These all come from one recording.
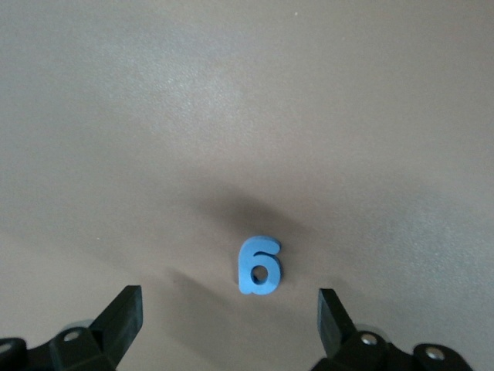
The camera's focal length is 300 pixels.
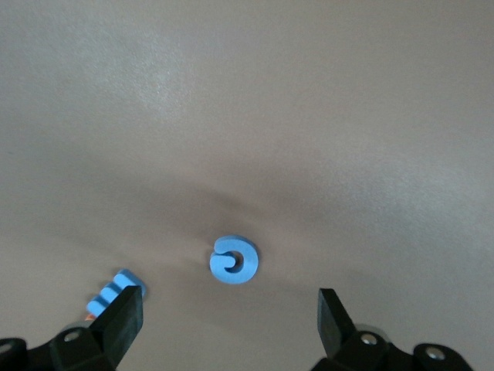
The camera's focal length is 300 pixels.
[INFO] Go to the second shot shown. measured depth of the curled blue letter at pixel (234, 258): 20.5 centimeters
